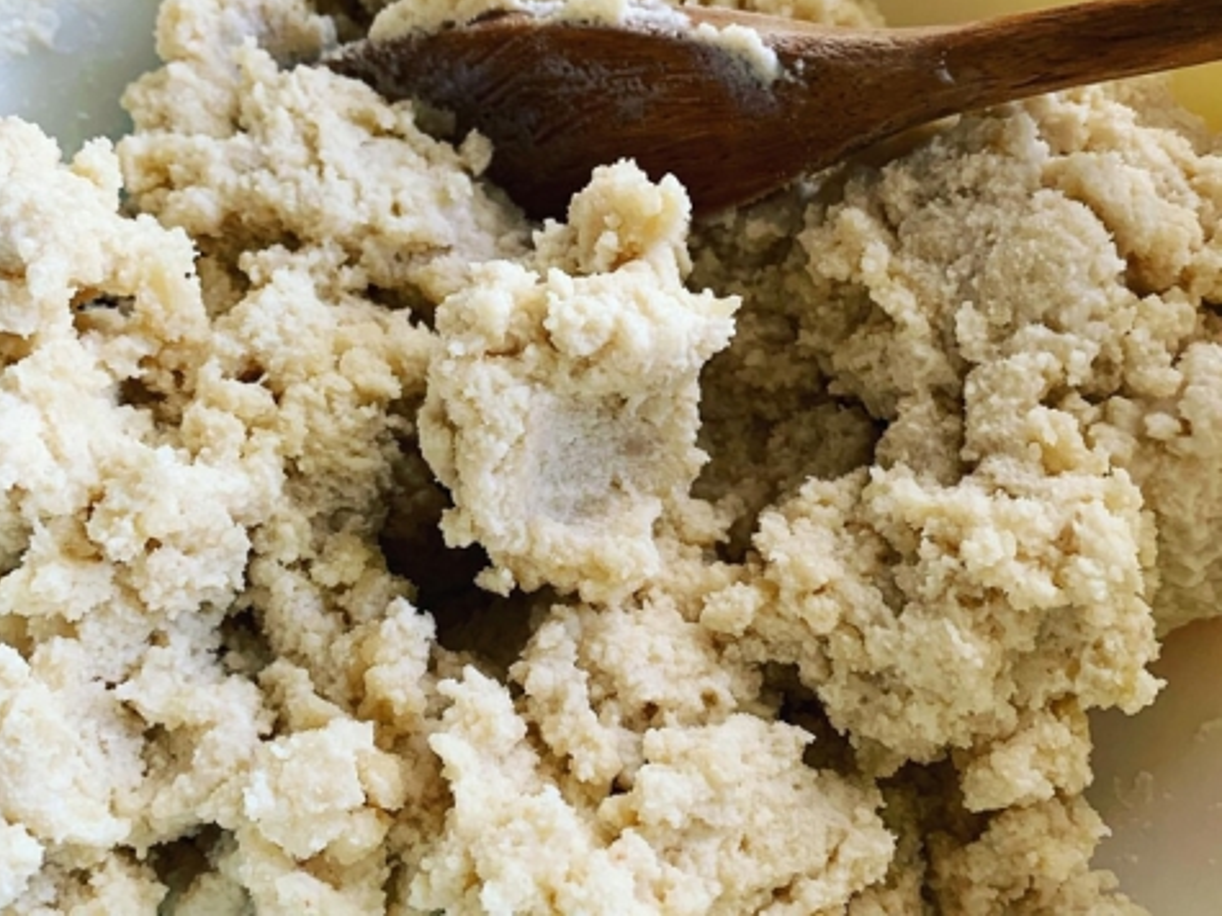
- length estimate for the lump of dough seen at (574, 392) (centimetres): 6
- the lump of dough seen at (574, 392) aperture needed (centimetres): 4
